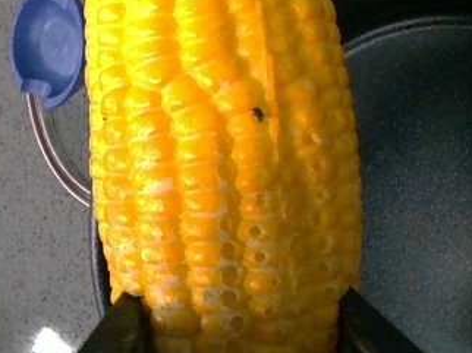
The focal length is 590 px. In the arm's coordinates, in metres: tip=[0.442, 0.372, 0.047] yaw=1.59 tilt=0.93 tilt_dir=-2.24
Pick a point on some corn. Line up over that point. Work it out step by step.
Corn: pixel (226, 183)
Going straight down, the gripper lands at: (219, 291)
Gap right in the image ≈ 0.010 m
Gap up in the image ≈ 0.019 m
Image right, in the arm's axes = (cos(yaw), sin(yaw)) = (cos(1.59), sin(1.59)) = (-0.019, 1.000)
Image up, in the arm's axes = (-sin(yaw), cos(yaw)) = (-1.000, -0.019)
Move = gap right × image right + gap up × image up = 0.010 × (-0.019, 1.000) + 0.019 × (-1.000, -0.019) = (-0.019, 0.010) m
Target = tip + move = (0.442, 0.372) + (-0.019, 0.010) = (0.423, 0.382) m
Distance to move = √((-0.019)² + 0.010²) = 0.021 m
Lined up before moving (within 0.02 m)? 0.021 ≥ 0.02, so no
